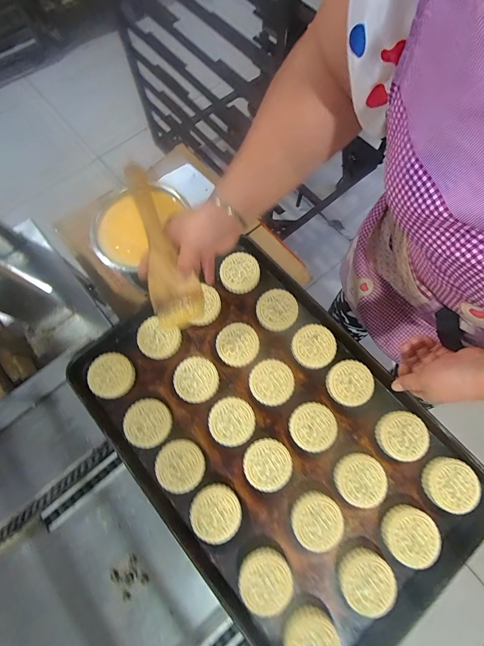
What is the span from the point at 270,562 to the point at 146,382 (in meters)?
0.322

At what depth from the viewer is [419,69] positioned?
21.0 centimetres

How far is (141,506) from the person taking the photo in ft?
1.636

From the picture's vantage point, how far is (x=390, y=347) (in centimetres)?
62.9

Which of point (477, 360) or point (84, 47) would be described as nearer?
point (477, 360)

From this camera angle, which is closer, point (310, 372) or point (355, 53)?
point (355, 53)

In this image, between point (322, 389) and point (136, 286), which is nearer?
point (322, 389)

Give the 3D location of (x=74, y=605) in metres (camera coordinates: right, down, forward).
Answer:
(-0.255, 0.429, 0.472)

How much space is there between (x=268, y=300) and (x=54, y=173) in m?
1.543

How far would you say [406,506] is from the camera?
458 mm

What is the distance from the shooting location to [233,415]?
488 mm

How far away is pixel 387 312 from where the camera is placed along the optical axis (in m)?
0.617

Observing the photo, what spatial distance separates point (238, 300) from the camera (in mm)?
574

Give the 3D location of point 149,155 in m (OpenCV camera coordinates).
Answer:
(-0.519, -0.940, 1.745)

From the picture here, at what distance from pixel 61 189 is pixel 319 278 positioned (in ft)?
4.453

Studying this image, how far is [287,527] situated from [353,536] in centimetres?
9.7

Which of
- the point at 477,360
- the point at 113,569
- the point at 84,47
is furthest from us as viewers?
the point at 84,47

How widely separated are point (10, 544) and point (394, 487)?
597 mm

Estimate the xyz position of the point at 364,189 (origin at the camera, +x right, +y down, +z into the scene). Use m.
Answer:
(0.582, -0.635, 1.475)

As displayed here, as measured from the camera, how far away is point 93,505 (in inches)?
19.77

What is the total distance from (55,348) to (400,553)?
2.147 ft

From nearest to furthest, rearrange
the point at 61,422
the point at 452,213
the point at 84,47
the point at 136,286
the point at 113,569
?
the point at 452,213 → the point at 113,569 → the point at 61,422 → the point at 136,286 → the point at 84,47

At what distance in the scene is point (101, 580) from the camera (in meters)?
0.478
